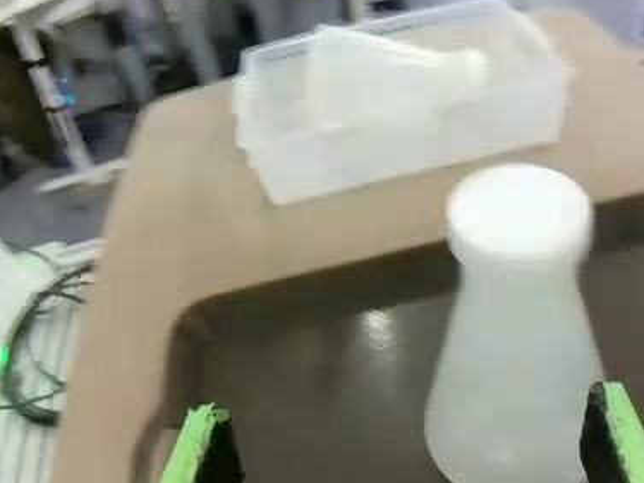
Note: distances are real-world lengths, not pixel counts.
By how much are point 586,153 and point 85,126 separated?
110.91 inches

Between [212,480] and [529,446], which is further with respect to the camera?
[529,446]

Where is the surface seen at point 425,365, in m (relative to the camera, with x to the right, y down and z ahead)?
(0.065, 0.079, 0.387)

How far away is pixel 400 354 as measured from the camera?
398mm

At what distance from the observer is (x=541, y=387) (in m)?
0.244

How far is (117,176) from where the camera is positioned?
248.9 centimetres

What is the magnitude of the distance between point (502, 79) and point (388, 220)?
0.808 feet

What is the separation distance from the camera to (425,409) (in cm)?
36.2

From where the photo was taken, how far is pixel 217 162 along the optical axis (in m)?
0.646

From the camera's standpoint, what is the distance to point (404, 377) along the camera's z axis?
0.384 m

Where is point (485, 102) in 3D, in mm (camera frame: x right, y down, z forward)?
(133, -116, 494)

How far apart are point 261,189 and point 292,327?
18.8 centimetres

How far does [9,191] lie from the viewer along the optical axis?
272.8 cm

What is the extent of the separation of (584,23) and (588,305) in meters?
0.480

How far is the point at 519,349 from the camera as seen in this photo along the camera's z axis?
232mm

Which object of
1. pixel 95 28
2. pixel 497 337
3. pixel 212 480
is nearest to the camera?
pixel 212 480

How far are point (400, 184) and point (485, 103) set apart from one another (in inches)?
3.98

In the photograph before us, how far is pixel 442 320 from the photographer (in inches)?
16.14

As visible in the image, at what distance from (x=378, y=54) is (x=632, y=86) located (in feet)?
0.876

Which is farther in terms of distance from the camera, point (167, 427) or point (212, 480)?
point (167, 427)

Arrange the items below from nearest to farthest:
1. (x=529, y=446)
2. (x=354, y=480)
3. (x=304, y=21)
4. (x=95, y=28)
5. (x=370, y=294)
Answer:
(x=529, y=446) < (x=354, y=480) < (x=370, y=294) < (x=95, y=28) < (x=304, y=21)

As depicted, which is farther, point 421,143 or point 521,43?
point 521,43

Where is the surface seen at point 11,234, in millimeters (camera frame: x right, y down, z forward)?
(-1324, -39, 2428)
